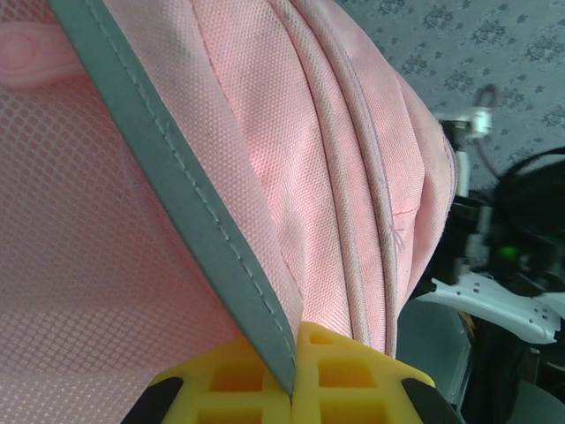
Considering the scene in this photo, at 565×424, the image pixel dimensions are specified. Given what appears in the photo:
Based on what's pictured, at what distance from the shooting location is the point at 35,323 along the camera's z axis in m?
0.093

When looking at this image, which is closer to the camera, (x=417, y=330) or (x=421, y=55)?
(x=421, y=55)

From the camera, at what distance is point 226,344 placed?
0.076 meters

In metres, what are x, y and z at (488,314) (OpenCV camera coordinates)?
(0.282, 0.142, 0.479)

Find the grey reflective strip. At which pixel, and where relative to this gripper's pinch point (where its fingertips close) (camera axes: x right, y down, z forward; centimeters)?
[193,202], offset (-1.8, -3.7, -3.0)

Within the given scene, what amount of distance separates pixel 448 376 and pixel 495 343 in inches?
8.08

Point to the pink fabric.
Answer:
(352, 159)

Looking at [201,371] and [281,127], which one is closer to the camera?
[201,371]

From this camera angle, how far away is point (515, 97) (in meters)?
0.593

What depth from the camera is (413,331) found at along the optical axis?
73.5cm

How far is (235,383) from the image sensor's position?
6.9 cm

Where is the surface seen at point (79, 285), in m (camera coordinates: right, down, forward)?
(-0.057, 0.020, 0.094)

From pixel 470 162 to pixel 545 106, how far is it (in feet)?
0.509

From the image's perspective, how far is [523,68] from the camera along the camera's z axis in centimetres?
56.6

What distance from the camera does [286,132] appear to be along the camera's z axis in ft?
0.354

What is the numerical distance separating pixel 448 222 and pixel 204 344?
0.229 m

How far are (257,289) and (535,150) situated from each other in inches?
28.79

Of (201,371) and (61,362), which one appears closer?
(201,371)

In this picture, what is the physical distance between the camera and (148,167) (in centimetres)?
6.2
